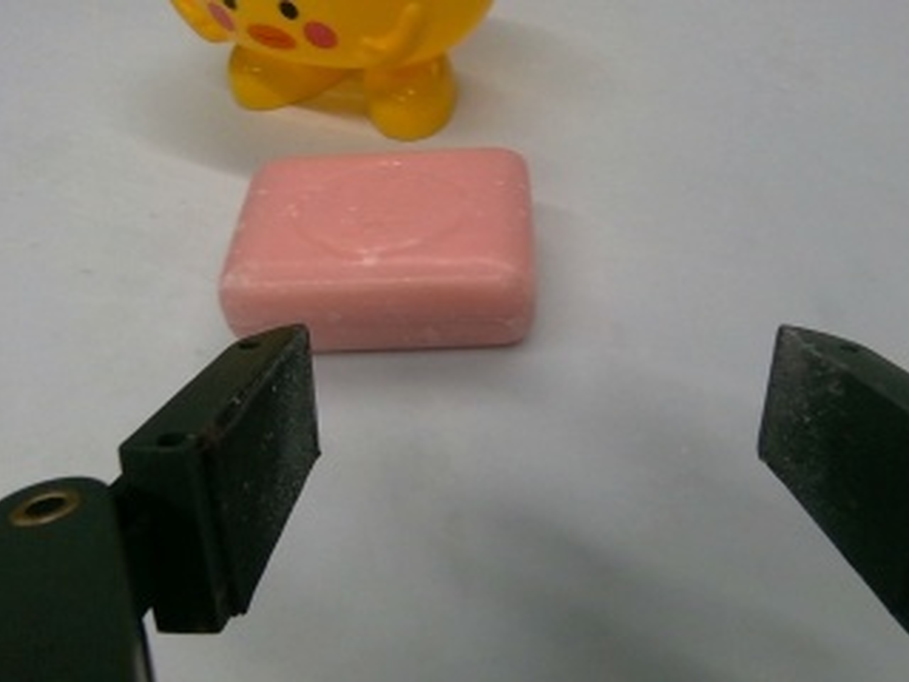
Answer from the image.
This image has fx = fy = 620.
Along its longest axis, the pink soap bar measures 7 centimeters.
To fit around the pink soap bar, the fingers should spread 5 centimeters.
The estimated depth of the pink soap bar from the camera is 15 centimeters.
